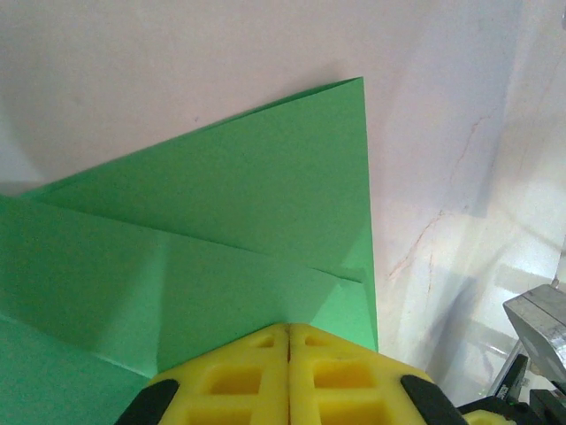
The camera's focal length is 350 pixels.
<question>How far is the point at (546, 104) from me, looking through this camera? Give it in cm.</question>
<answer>~24.8 cm.</answer>
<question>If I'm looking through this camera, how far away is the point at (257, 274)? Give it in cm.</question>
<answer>~8.0 cm.</answer>
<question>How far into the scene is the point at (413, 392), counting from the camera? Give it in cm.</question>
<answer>~5.9 cm.</answer>
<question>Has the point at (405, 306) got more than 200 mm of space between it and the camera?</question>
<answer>No.</answer>
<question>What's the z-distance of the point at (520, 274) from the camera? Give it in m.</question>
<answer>~0.323 m.</answer>
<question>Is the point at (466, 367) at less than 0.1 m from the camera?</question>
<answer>No.</answer>
